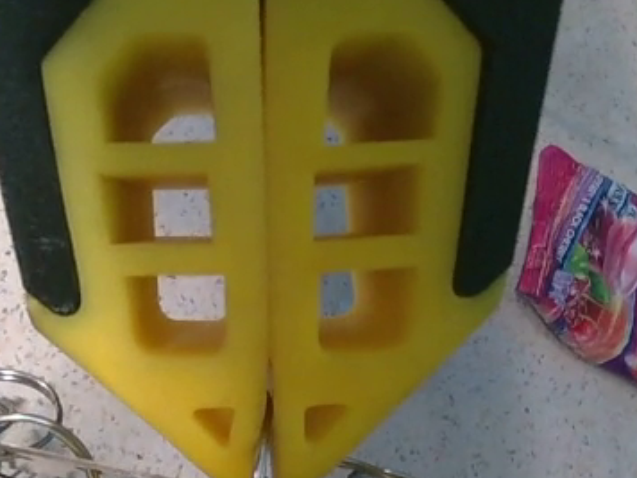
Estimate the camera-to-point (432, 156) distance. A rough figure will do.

Around 0.07 meters

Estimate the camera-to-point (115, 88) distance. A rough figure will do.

Around 0.06 meters

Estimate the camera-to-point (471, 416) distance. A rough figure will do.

Around 0.38 meters

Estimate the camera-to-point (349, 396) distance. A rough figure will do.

Around 0.08 meters

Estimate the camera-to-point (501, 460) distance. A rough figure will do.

Around 0.38 meters

